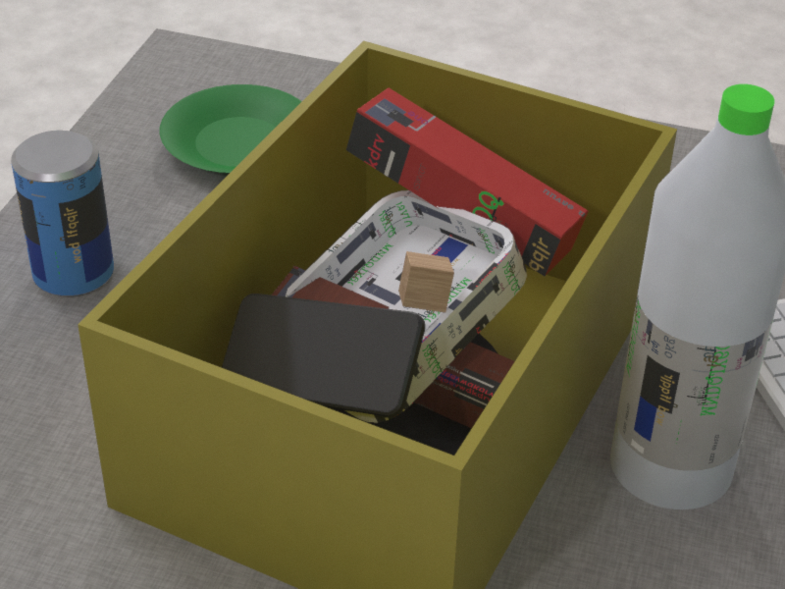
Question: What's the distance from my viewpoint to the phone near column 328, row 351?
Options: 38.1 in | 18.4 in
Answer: 38.1 in

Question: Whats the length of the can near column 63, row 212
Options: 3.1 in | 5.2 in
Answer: 5.2 in

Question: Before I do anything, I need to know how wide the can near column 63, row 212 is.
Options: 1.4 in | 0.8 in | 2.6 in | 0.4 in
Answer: 2.6 in

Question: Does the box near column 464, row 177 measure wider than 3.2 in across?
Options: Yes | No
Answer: No

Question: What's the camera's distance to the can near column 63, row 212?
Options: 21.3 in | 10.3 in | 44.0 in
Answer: 44.0 in

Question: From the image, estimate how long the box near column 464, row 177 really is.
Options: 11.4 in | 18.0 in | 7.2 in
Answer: 7.2 in

